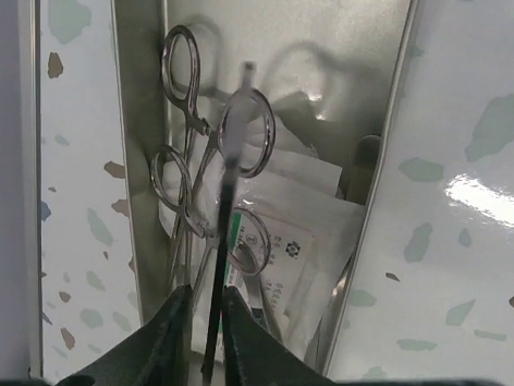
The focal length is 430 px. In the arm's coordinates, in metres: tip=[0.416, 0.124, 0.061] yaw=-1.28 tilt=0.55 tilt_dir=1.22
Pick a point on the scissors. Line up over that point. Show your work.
Scissors: pixel (186, 103)
Spot straight below the gripper: (237, 255)
Error right in the image ≈ -0.029 m
Error up in the image ≈ 0.053 m
Image right, in the arm's axes = (cos(yaw), sin(yaw)) = (cos(-1.28), sin(-1.28)) = (0.287, -0.958)
Image up, in the arm's axes = (-sin(yaw), cos(yaw)) = (0.958, 0.287)
Move = error right · image right + error up · image up = -0.029 · (0.287, -0.958) + 0.053 · (0.958, 0.287) = (0.042, 0.043) m
Target = tip + move = (0.416, 0.124) + (0.042, 0.043) = (0.458, 0.167) m
Distance to move = √(0.042² + 0.043²) = 0.060 m
Lined up to begin with (within 0.02 m)? 0.060 ≥ 0.02, so no
